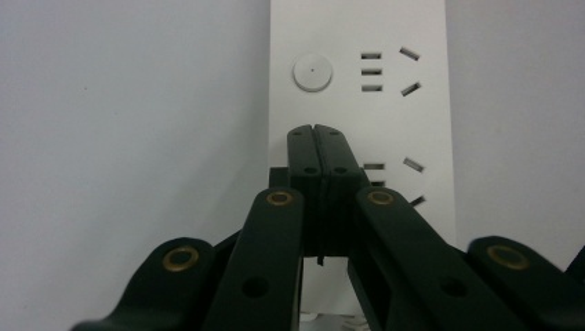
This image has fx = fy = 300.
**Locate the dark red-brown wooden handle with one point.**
can't see any dark red-brown wooden handle

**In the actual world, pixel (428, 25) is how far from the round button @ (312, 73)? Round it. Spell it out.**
five centimetres

